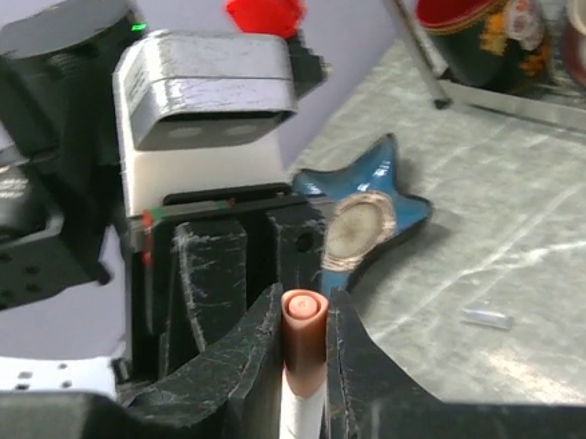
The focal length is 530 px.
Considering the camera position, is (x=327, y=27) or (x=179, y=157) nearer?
(x=179, y=157)

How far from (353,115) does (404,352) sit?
0.375m

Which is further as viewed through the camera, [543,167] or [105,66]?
[543,167]

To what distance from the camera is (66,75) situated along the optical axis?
20.3 cm

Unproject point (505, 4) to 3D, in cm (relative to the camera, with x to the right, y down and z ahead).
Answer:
(18.8, -19.1, 46.1)

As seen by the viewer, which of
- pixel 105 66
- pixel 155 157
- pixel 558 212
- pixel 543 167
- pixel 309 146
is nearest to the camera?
pixel 155 157

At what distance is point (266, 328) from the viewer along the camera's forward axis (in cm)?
11.1

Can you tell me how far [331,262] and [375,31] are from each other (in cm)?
40.3

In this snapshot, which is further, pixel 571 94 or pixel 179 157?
pixel 571 94

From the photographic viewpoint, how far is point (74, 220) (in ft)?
0.854

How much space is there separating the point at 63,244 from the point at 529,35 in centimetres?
44.7

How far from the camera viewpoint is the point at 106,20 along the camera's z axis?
208 mm

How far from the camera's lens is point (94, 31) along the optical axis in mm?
203

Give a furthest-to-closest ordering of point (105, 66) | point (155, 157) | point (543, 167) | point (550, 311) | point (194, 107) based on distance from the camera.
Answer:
point (543, 167) > point (550, 311) > point (105, 66) > point (155, 157) > point (194, 107)

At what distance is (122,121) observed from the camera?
17.2 centimetres

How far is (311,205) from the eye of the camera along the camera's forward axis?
0.652ft

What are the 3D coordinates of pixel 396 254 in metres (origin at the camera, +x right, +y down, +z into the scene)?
(0.106, 0.036, 0.531)

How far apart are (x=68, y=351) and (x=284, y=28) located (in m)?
0.664

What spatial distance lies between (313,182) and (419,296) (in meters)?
0.210

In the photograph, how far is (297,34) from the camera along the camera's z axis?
171mm

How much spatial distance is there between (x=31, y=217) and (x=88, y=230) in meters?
0.027

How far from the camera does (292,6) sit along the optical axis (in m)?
0.166

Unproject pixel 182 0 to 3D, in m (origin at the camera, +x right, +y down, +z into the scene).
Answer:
(-0.131, -0.261, 0.644)
